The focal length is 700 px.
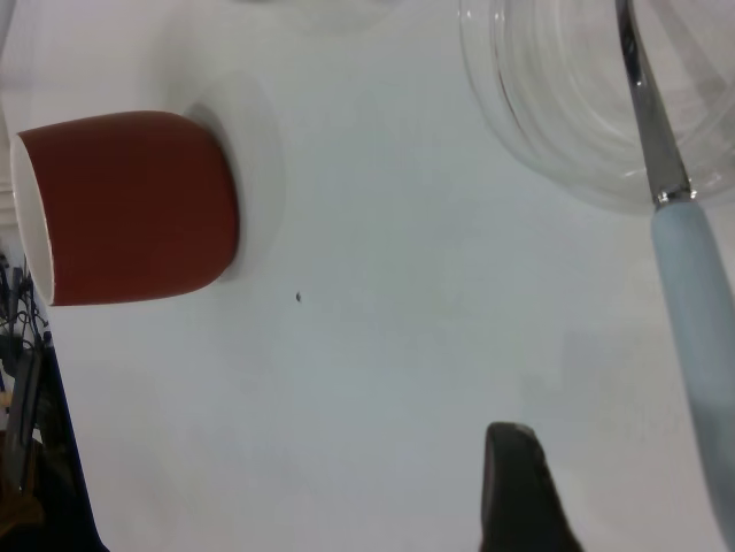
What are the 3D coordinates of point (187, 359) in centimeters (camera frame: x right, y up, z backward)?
(-11.4, -4.9, -45.6)

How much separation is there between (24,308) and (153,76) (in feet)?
4.33

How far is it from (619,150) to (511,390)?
8.0 centimetres

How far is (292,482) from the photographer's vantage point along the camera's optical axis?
0.36m

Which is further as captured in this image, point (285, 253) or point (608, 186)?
point (285, 253)

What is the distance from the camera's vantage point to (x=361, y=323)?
274mm

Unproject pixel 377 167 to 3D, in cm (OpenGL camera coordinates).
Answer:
(0.5, 4.1, -24.6)

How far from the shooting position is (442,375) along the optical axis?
23.9 cm

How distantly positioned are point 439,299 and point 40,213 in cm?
22.6

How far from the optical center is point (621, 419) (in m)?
0.18

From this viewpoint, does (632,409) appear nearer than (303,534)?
Yes

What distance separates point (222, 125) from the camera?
344 mm

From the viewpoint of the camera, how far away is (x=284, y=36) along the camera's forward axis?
28.1cm

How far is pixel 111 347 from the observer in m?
0.62

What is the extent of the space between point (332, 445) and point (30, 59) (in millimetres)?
552

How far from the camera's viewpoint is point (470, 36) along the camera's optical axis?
19.8cm

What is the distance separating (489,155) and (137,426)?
48.7 centimetres

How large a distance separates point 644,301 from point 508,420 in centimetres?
6.5

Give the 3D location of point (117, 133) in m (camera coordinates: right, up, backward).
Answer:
(-0.112, 0.069, -0.324)

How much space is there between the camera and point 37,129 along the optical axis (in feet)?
1.06

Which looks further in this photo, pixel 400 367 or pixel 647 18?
pixel 400 367

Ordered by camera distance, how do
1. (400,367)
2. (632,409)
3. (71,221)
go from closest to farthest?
1. (632,409)
2. (400,367)
3. (71,221)

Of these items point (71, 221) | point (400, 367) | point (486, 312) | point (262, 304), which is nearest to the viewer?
point (486, 312)
